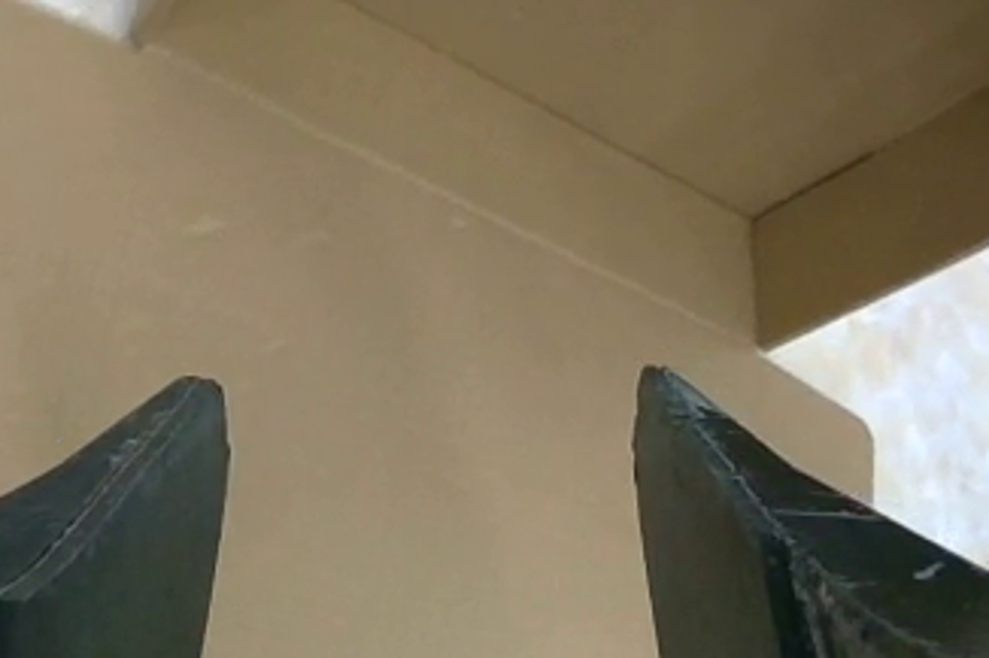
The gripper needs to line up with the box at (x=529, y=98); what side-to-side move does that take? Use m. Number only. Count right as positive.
0.037

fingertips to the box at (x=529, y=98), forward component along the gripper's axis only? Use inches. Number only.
9.6

